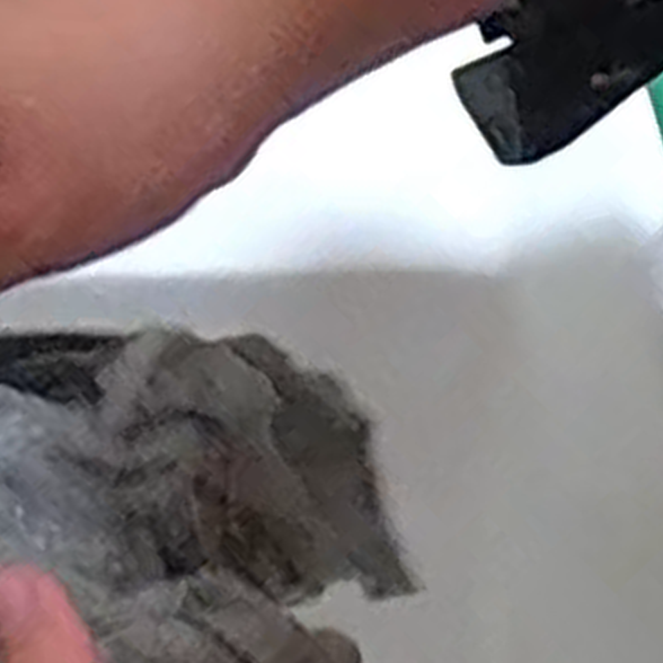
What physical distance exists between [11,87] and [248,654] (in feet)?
0.417

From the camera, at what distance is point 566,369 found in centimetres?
56.2

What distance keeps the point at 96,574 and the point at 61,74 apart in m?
0.105

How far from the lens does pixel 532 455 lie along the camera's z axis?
0.560m

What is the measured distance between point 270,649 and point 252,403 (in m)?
0.061

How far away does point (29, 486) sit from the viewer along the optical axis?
0.975 ft

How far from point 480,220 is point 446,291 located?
0.101 ft

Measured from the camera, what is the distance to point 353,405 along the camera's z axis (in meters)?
0.405

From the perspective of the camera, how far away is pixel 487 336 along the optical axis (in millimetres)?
562

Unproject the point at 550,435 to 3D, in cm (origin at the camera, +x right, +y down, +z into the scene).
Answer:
(8.6, 4.1, 56.0)

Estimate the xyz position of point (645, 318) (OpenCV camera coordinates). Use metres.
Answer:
(0.123, -0.005, 0.558)

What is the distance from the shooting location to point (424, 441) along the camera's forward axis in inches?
22.01

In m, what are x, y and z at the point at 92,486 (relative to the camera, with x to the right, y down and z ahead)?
(-0.050, 0.032, 0.302)

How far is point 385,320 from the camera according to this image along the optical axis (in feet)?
1.829

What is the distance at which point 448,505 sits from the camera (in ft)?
1.829

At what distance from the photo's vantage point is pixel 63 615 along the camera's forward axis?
0.889ft
